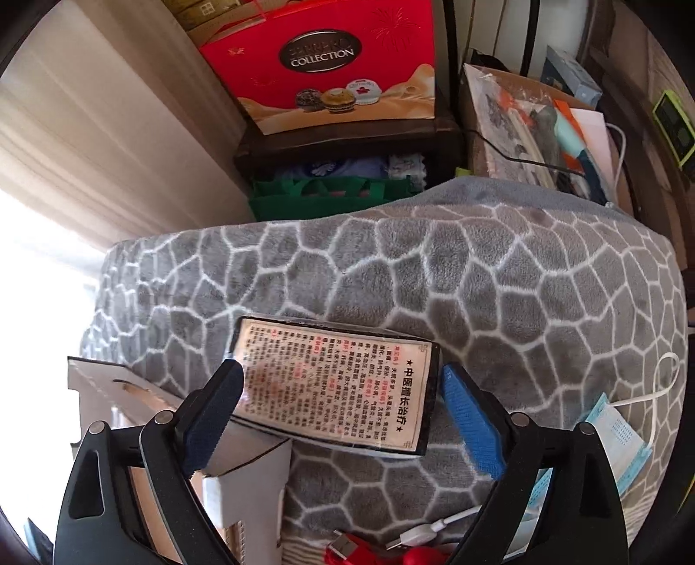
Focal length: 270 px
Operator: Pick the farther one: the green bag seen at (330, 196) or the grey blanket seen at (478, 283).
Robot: The green bag
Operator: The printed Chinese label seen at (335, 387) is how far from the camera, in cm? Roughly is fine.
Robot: 11 cm
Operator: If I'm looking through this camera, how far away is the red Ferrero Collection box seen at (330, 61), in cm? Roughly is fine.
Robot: 28 cm
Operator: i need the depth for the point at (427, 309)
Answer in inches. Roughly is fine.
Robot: 5 in
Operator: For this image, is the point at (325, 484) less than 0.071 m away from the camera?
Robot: No
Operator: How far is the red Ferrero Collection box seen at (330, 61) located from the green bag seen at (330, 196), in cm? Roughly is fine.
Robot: 24 cm
